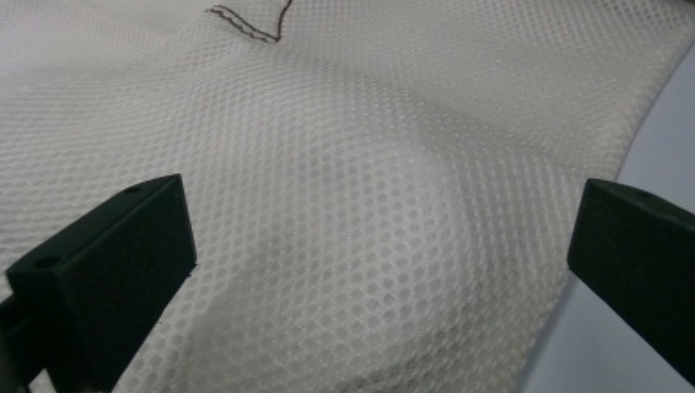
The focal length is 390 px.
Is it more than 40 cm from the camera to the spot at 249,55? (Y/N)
N.
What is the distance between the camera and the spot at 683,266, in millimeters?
About 63 mm.
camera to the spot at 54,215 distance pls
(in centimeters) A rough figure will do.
About 13 cm.
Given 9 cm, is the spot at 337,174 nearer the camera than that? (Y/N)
N.
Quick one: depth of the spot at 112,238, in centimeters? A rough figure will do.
About 7 cm.
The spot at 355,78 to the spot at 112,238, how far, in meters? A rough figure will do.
About 0.12 m.
